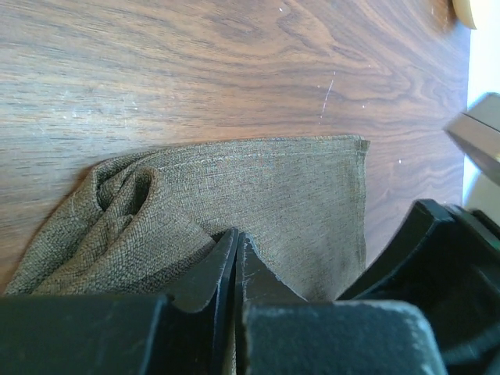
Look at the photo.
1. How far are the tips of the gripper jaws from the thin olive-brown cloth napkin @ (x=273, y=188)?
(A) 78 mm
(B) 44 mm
(B)
